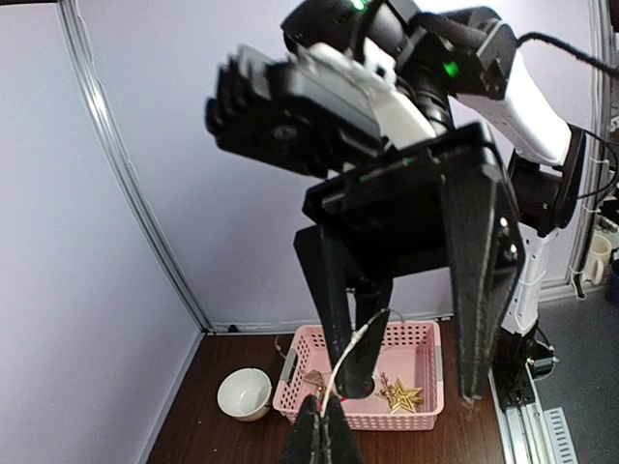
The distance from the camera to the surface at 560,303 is 61.4 centimetres.
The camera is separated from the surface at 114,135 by 61.9 centimetres.
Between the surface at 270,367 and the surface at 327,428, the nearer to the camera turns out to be the surface at 327,428.
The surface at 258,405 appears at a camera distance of 60.9 centimetres.
